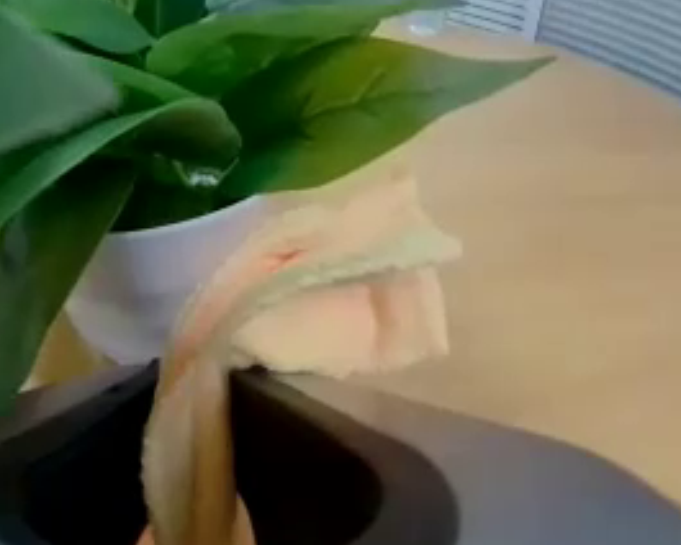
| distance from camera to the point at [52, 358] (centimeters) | 15 |
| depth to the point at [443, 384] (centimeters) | 18 |
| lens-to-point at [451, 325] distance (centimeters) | 21 |
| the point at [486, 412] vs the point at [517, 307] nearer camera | point at [486, 412] |
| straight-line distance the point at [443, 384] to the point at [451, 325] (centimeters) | 3 |
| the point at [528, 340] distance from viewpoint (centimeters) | 20 |
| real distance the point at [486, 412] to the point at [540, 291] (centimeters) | 9 |
